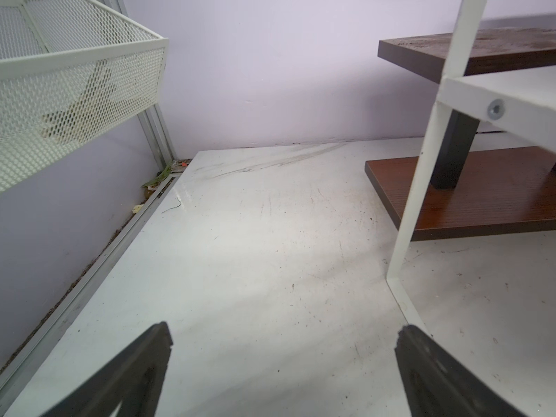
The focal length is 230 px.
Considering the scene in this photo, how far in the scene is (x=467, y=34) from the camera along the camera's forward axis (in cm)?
10.7

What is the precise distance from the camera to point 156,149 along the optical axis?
1.583 ft

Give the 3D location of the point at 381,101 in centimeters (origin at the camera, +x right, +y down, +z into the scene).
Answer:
(18.8, -18.0, 41.3)

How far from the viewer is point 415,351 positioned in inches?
3.37

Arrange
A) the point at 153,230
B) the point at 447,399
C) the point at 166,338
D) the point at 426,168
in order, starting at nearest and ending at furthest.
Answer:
the point at 447,399
the point at 166,338
the point at 426,168
the point at 153,230

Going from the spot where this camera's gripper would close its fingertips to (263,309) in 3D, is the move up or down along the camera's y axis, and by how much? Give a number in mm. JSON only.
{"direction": "down", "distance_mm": 35}

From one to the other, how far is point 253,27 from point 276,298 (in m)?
0.38

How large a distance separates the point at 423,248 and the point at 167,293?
0.27m

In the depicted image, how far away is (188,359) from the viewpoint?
0.616ft

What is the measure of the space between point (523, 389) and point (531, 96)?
0.571ft

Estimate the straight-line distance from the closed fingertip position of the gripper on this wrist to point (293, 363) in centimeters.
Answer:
10.0

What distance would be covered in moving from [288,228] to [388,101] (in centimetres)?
30.2

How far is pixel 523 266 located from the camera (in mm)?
211

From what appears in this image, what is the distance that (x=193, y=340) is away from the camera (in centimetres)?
19.9

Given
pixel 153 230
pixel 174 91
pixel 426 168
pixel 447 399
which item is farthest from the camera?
pixel 174 91

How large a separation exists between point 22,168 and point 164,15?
1.095 feet

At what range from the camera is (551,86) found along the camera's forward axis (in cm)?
9.2

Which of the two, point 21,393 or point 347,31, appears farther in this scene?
point 347,31

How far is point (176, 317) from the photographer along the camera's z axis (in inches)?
8.54

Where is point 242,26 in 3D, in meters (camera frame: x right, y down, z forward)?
(-0.056, -0.271, 0.372)

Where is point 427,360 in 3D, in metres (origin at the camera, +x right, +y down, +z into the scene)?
(0.051, 0.049, 0.079)

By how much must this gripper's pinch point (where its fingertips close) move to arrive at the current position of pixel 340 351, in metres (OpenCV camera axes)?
(0.044, 0.053, 0.082)

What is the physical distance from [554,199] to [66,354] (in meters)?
0.50

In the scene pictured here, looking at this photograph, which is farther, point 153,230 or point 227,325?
point 153,230

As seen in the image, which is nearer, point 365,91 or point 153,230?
point 153,230

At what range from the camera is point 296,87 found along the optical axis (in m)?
0.41

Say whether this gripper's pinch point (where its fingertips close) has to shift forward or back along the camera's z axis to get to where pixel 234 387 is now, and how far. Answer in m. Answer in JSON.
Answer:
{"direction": "forward", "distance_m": 0.074}
